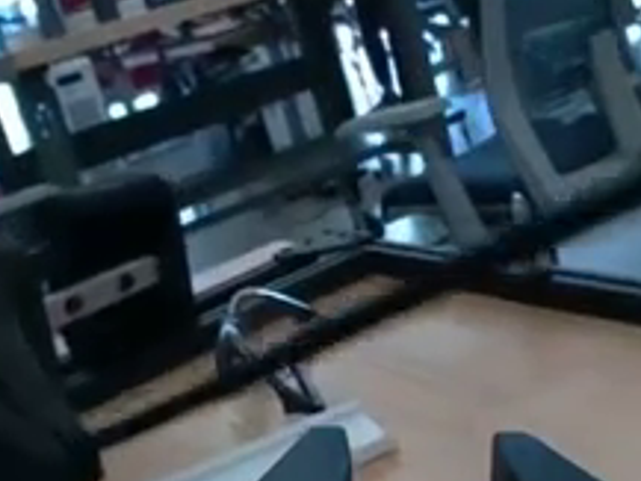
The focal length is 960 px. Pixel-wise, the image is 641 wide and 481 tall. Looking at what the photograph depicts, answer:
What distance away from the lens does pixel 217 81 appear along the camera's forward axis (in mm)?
3356

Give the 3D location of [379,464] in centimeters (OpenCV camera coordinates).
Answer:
(2.8, 10.9, 45.8)

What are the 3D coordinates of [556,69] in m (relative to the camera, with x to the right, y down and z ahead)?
(0.487, -0.351, 2.016)

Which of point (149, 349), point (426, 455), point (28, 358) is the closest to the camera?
point (28, 358)

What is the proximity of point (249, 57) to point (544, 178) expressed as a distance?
1.80m

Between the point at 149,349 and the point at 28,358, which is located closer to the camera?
the point at 28,358

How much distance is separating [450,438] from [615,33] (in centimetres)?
175.2

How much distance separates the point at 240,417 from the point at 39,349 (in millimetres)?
297

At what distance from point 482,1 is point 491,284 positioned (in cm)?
140.2

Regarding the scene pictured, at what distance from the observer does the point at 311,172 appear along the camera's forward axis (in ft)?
12.19

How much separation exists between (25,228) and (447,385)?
0.916 feet

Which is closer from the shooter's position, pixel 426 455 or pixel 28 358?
pixel 28 358

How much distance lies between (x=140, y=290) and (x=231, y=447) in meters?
0.22

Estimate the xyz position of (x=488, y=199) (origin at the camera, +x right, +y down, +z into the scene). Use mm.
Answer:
(348, -83, 2006)

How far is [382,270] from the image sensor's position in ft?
2.38

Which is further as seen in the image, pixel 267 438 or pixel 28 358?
pixel 267 438

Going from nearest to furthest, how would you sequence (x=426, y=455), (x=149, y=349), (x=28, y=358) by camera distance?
(x=28, y=358) < (x=149, y=349) < (x=426, y=455)

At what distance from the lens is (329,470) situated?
0.296ft

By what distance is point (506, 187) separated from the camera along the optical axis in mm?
1965

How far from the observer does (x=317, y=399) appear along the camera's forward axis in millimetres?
533

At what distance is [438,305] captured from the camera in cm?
64.1

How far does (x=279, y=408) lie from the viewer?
551 millimetres

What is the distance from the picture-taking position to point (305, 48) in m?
3.41
